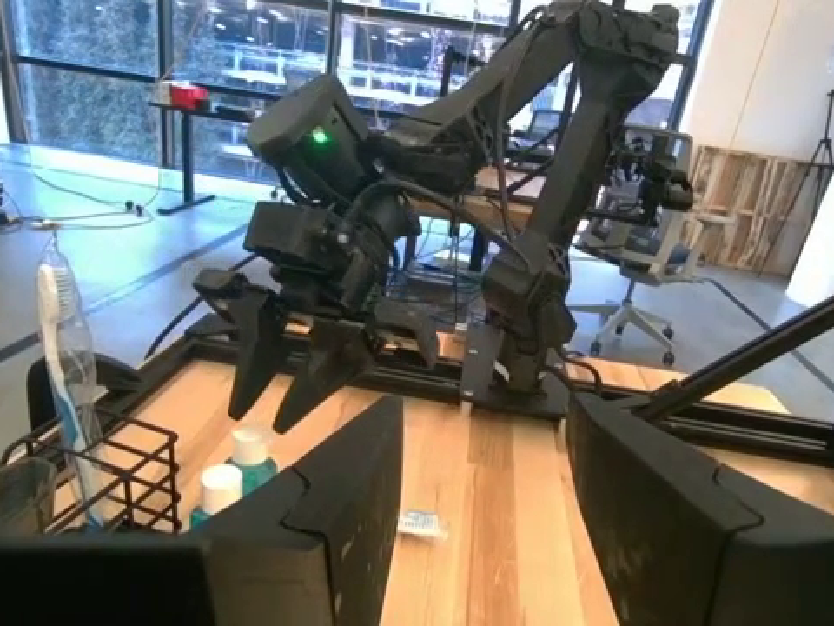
1. Hey, in this wrist-cam shot, is the bottle seen at (252, 459) down or up from the toothbrush seen at (63, 329)?
Options: down | up
down
2. Horizontally in the photo, is the path from the bottle seen at (252, 459) to the toothbrush seen at (63, 329) to the right or to the left?
Options: left | right
left
3. Hey, if I nudge the gripper 28 centimetres forward, are the fingertips going to end up past the toothbrush seen at (63, 329)?
Options: Yes | No
Yes
